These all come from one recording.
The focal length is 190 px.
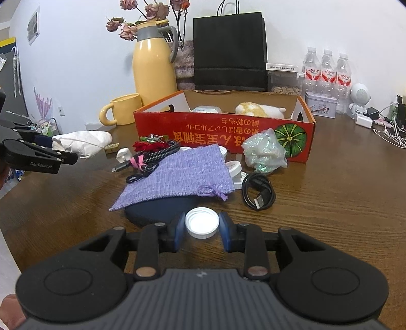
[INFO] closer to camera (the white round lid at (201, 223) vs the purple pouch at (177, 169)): The white round lid.
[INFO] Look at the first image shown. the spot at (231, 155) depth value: 316 mm.
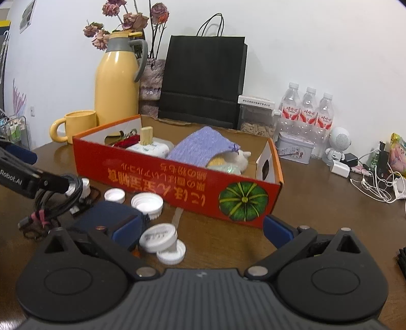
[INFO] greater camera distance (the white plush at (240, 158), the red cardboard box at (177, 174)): The white plush.
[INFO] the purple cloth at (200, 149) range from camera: 305 mm.
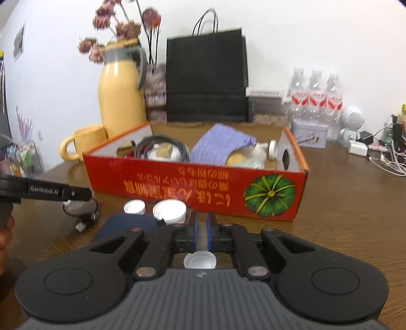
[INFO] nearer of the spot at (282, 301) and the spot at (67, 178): The spot at (282, 301).
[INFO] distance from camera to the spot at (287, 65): 516 mm.
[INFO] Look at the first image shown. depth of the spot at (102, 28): 764 mm.
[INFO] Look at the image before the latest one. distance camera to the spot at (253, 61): 558 mm.
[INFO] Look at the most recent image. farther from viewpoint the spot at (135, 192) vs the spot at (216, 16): The spot at (216, 16).
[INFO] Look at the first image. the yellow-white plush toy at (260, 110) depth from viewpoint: 366 mm.
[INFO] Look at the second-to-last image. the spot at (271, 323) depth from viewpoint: 32 mm.
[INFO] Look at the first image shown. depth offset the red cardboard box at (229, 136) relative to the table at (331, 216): 124 mm.
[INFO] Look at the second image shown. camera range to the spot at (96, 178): 279 mm.
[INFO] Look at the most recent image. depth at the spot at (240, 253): 66 mm.
